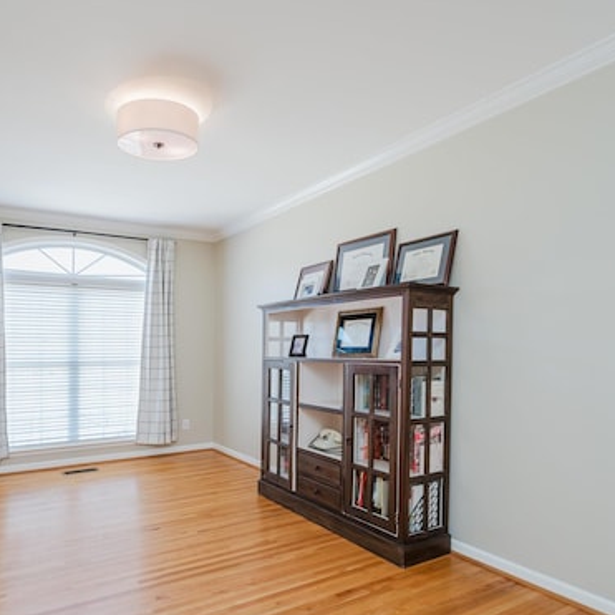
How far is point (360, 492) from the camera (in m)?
3.021
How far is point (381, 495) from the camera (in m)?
2.878
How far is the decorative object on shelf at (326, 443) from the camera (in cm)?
355.9
